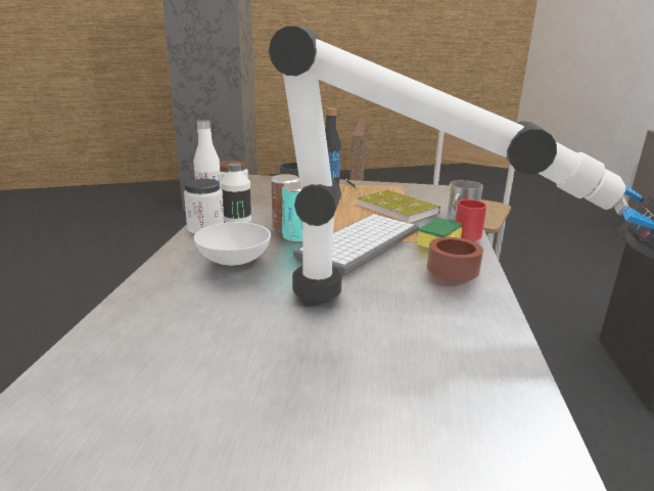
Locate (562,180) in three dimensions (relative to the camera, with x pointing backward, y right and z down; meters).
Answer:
(-0.743, 0.354, -0.097)

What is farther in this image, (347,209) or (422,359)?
(347,209)

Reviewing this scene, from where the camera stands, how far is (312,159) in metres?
0.773

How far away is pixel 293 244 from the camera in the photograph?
108.0cm

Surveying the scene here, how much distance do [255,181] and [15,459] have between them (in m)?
1.098

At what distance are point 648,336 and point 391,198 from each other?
4.113ft

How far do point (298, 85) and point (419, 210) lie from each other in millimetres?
601

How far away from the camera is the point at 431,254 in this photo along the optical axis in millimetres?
957

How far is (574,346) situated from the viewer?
221.3 centimetres

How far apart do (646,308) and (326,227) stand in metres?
1.644

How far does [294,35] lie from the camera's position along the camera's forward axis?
696 millimetres

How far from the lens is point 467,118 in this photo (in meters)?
0.725

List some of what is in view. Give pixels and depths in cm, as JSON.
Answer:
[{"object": "book", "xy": [399, 206], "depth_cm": 127.3}, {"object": "bottle", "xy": [236, 195], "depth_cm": 115.8}, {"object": "jar", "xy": [202, 204], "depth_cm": 108.4}, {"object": "mug", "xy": [471, 218], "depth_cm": 110.6}]

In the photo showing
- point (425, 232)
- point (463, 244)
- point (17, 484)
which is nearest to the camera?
point (17, 484)

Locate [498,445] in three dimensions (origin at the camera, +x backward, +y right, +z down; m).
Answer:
(-0.561, 0.194, 0.226)

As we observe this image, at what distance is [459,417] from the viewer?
60.0 cm

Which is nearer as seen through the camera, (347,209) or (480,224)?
(480,224)

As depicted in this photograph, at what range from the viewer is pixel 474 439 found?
56.9 cm
